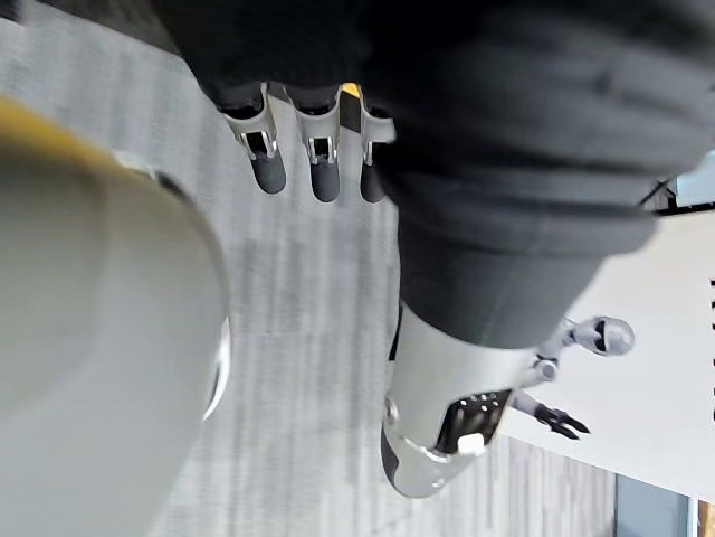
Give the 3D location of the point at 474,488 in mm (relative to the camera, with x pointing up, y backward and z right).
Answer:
(-620, -994, 315)

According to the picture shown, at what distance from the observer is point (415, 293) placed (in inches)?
2.89

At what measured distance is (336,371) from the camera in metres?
0.75

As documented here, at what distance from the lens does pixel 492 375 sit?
0.257ft

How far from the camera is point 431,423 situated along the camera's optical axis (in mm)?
91

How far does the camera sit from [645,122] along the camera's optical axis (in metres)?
0.04

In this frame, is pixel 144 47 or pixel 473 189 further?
pixel 144 47

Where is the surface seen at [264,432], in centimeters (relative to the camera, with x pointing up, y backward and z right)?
(-29.5, -64.4, -19.8)

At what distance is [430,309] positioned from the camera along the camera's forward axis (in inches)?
2.86

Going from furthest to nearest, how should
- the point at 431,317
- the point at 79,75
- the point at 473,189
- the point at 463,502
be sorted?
the point at 463,502 > the point at 79,75 > the point at 431,317 > the point at 473,189

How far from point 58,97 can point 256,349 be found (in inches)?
19.06

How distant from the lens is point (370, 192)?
0.544ft

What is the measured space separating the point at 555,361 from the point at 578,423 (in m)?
0.11

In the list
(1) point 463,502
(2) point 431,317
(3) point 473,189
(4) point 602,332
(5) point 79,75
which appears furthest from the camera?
(1) point 463,502

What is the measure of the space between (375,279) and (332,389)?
27.7cm

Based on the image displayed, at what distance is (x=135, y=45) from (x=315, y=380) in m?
0.67

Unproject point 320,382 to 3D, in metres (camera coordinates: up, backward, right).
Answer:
(-0.224, -0.723, -0.102)

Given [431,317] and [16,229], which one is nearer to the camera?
[431,317]

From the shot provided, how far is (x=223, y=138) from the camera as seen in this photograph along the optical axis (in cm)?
62.0

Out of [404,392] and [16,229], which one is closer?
[404,392]

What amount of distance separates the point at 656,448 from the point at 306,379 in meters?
0.61

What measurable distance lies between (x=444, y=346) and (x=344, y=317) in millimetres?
700

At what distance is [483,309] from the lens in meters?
0.07
